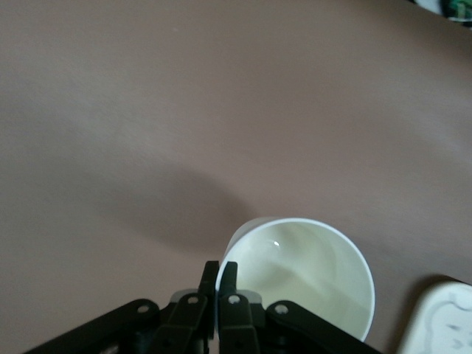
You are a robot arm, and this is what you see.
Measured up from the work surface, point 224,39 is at 0.0 in.
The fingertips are 4.1 in off the work surface.
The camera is 10.6 in above the work surface.
